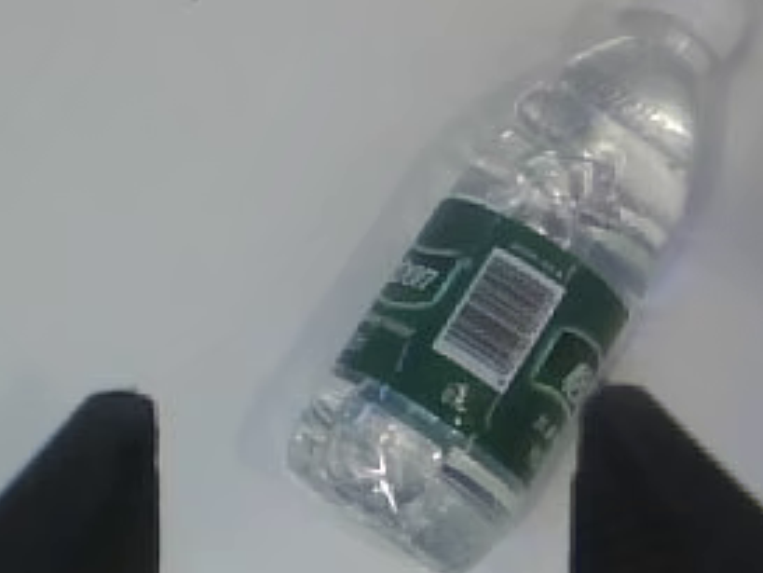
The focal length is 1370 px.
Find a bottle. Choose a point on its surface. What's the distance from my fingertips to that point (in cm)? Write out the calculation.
Where the fingertips would meet: at (363, 487), depth: about 12.0 cm
Bottle: at (431, 429), depth: about 33.7 cm
Forward = object depth - fingertip depth = 33.7 - 12.0 = 21.7 cm
Right of the fingertips: about 2.1 cm
Down from the fingertips: about 4.3 cm
Distance = sqrt(forward^2 + right^2 + down^2) = sqrt(21.7^2 + 2.1^2 + 4.3^2) = 22.2 cm
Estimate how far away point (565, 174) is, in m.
0.36
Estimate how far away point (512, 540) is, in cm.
37.8
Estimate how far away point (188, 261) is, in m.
0.43
